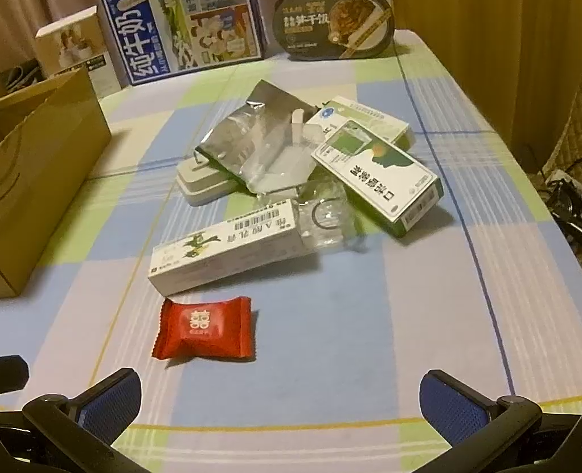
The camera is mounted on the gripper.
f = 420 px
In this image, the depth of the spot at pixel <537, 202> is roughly 36.0 centimeters.
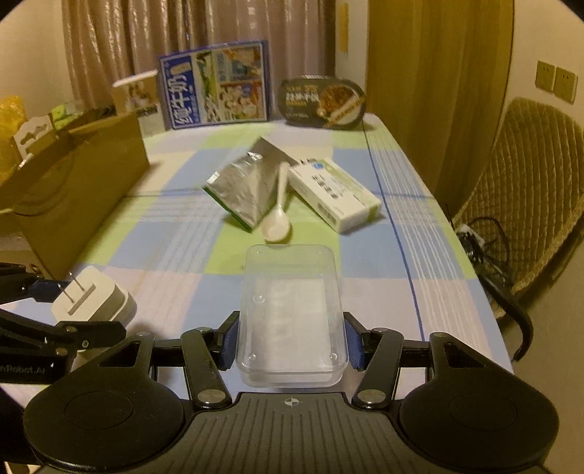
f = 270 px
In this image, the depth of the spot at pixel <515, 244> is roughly 56.5 centimeters.
